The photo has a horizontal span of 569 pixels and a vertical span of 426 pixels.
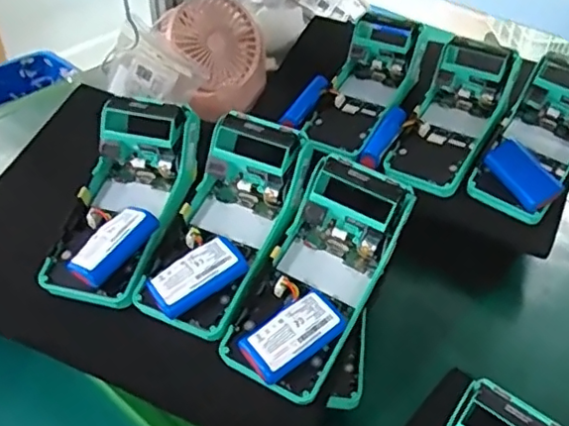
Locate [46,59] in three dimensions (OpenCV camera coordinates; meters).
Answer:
(-0.471, -0.303, 1.169)

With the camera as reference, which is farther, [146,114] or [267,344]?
[146,114]

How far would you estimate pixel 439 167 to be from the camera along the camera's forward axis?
578 millimetres

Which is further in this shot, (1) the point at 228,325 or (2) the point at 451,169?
(2) the point at 451,169

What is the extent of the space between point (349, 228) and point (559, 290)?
0.231 metres

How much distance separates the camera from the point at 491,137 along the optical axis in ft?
1.920

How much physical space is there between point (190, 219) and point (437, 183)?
0.240 metres

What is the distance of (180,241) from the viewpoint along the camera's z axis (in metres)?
0.460

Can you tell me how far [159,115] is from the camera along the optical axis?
0.490 m

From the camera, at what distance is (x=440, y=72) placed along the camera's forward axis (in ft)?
2.046

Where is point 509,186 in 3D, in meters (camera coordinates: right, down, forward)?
(0.208, -0.024, 0.547)

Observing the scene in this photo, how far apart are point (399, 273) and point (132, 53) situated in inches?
14.03

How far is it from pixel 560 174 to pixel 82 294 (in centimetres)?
44.3

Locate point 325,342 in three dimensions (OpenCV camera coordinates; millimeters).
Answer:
(28, 87, 399)

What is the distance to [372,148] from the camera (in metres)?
0.582

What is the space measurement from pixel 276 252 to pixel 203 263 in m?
0.056

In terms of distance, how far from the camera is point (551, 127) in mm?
606

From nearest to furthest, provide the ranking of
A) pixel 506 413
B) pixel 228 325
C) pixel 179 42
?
pixel 506 413
pixel 228 325
pixel 179 42

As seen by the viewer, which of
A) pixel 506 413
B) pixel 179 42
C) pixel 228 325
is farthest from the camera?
pixel 179 42

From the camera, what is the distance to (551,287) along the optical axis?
543mm

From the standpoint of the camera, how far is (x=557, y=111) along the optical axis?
0.590 meters

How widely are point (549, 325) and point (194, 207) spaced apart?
13.34 inches

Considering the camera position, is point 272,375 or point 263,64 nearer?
point 272,375
